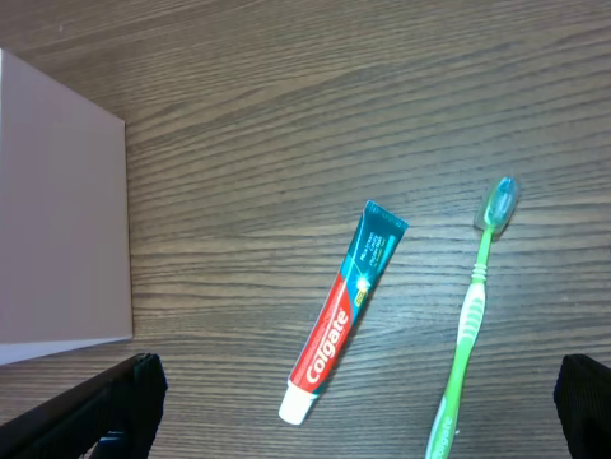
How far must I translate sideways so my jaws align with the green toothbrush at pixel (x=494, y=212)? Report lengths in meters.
right: 0.084m
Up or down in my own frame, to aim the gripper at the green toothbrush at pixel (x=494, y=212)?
down
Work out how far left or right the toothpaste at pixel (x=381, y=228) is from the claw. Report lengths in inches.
right: 0.7in
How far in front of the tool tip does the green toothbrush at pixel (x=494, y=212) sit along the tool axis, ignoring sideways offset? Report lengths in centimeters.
15.9cm
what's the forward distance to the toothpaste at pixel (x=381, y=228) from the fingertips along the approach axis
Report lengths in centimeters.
17.3cm
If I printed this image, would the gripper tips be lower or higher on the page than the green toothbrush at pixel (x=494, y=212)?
lower
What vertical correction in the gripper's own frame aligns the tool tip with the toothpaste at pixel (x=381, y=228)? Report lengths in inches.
down: 1.6in
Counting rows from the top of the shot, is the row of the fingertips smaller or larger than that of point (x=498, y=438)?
smaller
